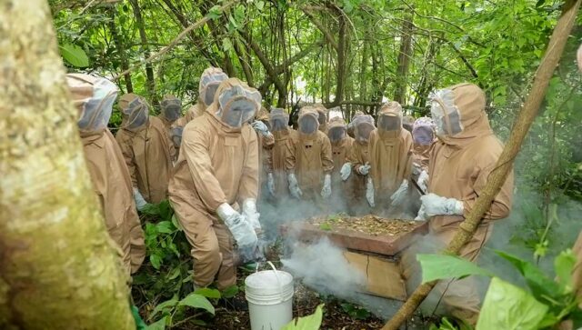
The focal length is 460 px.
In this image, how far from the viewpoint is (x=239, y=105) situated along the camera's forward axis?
443 centimetres

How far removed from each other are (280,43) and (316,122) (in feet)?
5.07

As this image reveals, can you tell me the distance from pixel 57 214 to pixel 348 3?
176 inches

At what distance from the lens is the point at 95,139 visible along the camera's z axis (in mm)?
3656

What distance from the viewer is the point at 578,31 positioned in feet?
12.8

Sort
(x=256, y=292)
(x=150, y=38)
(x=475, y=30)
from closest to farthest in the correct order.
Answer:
(x=256, y=292)
(x=475, y=30)
(x=150, y=38)

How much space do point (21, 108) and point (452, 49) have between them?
7.97 metres

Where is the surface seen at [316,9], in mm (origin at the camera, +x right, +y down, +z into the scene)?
(357, -2219, 6512)

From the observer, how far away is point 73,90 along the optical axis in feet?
10.6

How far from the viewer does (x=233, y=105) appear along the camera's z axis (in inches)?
174

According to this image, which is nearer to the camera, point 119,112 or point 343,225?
point 343,225

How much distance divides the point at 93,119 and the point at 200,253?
1539mm

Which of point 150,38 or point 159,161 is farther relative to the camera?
point 150,38

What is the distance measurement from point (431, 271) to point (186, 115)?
5.85 m

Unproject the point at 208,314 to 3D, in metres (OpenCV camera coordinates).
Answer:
(-0.76, 1.38, 4.23)

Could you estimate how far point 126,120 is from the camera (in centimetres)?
628

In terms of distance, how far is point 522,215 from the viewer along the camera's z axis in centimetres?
460

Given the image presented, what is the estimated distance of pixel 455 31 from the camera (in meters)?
7.48

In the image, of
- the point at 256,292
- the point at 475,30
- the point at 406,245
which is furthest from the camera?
the point at 475,30

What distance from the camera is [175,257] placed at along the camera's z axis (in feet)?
15.5

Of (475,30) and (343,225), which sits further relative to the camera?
(475,30)

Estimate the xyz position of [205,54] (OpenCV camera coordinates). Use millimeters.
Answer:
(-1415, -1827, 7516)

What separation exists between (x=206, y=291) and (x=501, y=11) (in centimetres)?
368
